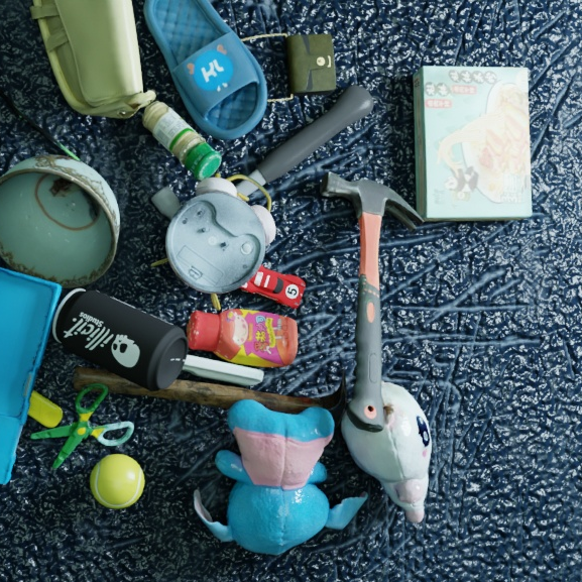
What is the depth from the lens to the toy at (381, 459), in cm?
114.2
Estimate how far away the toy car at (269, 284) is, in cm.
116.1
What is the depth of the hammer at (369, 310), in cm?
112.0
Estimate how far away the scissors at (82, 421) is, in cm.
112.0
